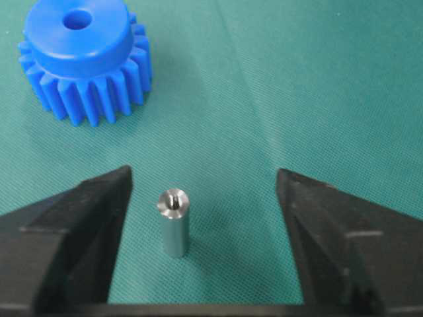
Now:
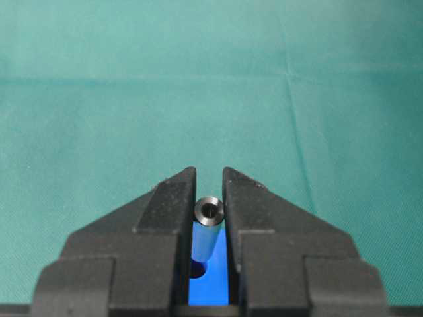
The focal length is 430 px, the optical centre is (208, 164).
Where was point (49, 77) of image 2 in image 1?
out of view
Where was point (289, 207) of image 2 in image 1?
on the gripper
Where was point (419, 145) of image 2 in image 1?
out of view
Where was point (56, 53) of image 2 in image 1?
out of view
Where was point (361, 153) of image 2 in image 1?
out of view
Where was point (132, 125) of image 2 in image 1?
out of view
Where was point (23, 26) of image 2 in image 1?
out of view
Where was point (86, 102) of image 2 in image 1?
out of view
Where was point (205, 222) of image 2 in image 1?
moved
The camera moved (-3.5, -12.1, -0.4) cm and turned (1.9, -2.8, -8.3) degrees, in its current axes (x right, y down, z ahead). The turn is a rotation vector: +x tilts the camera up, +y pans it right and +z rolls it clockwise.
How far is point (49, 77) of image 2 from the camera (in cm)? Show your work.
In image 1: out of view, so can't triangulate
Depth: about 32.3 cm
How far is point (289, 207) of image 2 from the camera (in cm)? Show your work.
In image 1: it moves with the camera, so can't triangulate
Depth: about 11.1 cm
